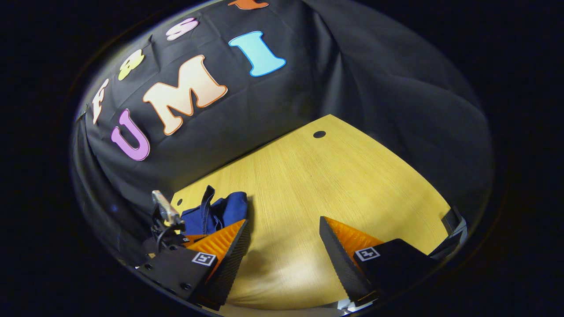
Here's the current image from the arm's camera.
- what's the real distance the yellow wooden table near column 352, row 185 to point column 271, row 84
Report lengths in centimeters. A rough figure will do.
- They're about 58 centimeters apart.
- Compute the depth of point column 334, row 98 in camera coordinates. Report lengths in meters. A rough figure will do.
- Depth: 0.67 meters.
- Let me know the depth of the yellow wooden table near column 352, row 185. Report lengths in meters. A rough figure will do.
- I'd say 0.34 meters.
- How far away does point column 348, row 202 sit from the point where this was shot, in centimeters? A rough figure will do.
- It's 31 centimeters away.
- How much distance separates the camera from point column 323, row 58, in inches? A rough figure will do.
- It's about 21 inches away.
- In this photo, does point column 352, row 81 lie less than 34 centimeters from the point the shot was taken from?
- no
